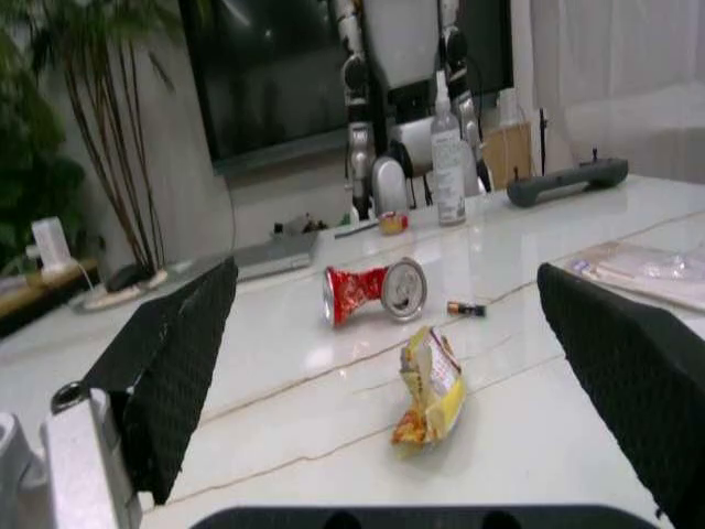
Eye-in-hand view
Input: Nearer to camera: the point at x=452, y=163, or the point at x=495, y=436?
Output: The point at x=495, y=436, it seems.
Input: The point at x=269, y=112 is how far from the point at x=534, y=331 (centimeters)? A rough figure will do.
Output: Just about 220 cm.
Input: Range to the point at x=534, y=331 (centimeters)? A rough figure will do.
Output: Looks like 35 cm.
